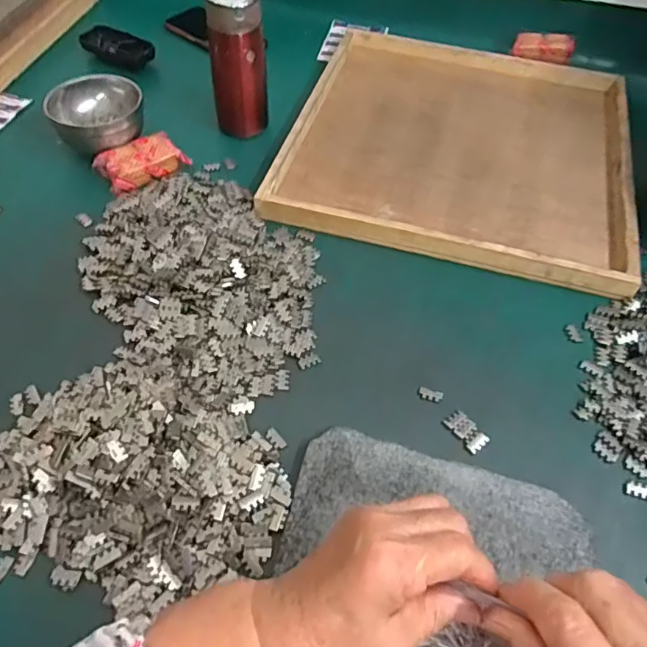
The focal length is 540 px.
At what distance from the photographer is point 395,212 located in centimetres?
59.9

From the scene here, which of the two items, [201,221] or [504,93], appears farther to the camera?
[504,93]

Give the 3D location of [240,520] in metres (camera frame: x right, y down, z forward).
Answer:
(-0.060, 0.143, 0.393)

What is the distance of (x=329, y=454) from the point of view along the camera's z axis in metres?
0.431

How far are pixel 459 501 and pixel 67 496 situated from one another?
293mm

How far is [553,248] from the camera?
0.568m

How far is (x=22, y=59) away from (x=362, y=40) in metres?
0.490

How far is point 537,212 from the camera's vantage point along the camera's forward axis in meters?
0.603

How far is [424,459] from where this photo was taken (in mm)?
433

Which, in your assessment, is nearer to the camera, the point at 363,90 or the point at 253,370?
the point at 253,370

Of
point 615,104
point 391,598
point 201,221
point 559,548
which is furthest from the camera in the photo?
point 615,104

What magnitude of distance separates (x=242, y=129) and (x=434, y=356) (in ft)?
1.302

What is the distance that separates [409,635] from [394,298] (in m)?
0.329

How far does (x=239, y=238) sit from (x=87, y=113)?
0.278 m

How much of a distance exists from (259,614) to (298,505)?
0.136m

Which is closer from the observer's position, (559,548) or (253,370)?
(559,548)

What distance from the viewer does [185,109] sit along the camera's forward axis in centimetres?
73.2

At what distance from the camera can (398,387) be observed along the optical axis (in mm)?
478

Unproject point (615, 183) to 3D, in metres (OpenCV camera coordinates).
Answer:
(0.340, -0.163, 0.628)

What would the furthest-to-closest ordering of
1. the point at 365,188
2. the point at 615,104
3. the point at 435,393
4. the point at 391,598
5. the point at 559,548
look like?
the point at 615,104, the point at 365,188, the point at 435,393, the point at 559,548, the point at 391,598

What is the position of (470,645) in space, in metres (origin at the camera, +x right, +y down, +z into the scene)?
(0.080, 0.175, 0.295)

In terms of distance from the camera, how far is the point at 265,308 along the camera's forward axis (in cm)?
50.9

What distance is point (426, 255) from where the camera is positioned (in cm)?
56.6
